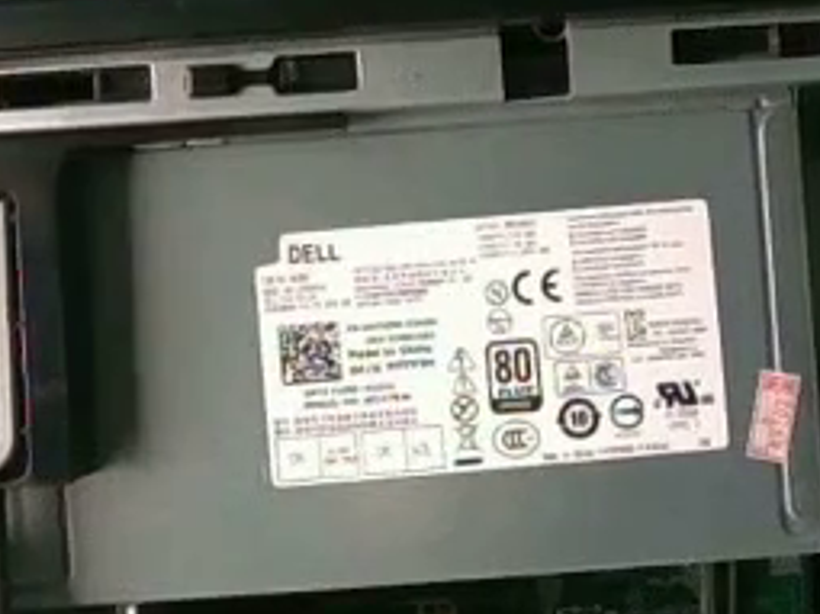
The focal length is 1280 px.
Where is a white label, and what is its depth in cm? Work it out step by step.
Location: (506, 342)
Opposite edges: (265, 362), (717, 325)
Size in pixels = sqrt((717 - 265)**2 + (362 - 325)**2) = 454 px
Real size ~ 7.6 cm
Distance from the camera = focal length * real size / size in pixels = 1280 * 7.6 / 454 = 21.4 cm
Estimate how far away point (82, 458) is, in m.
0.208
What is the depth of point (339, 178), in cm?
21.5
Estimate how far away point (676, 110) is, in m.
0.216
